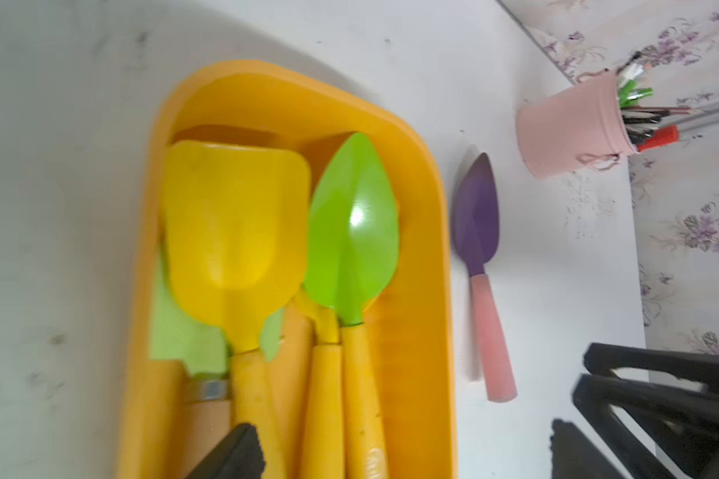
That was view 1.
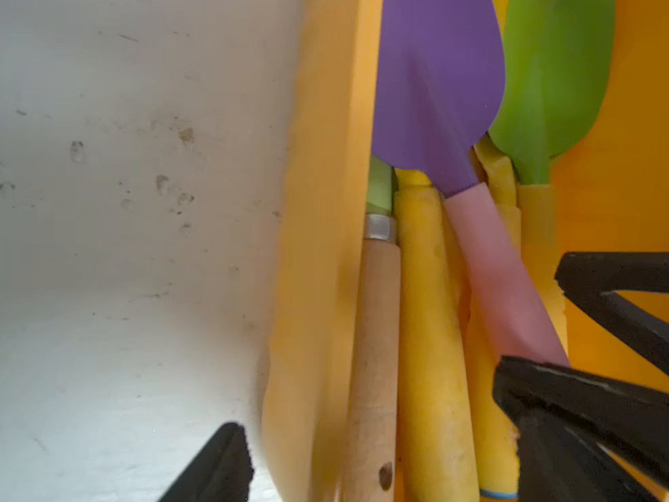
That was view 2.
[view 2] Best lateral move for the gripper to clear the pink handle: left.
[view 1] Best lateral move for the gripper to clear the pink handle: left.
